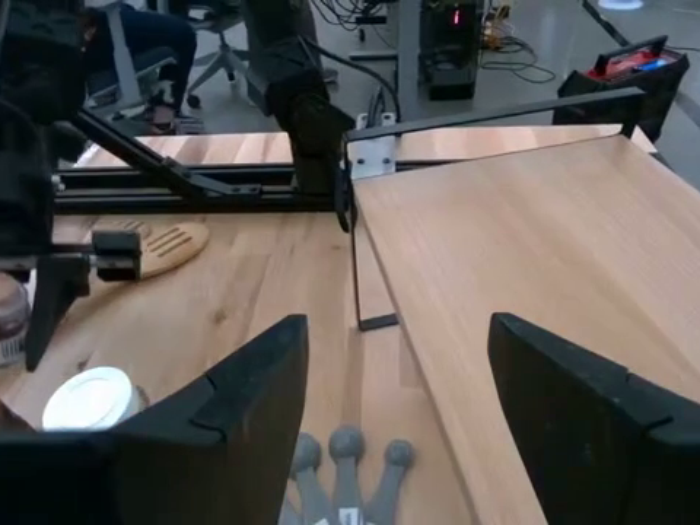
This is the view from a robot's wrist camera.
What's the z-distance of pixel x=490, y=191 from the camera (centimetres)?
28.6 cm
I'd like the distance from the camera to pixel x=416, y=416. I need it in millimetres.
337 mm
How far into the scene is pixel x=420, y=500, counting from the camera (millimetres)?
295 mm
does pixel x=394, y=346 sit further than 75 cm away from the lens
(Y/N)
N
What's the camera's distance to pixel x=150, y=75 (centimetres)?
182.6 cm
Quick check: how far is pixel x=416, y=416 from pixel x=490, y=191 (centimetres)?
16.6 cm
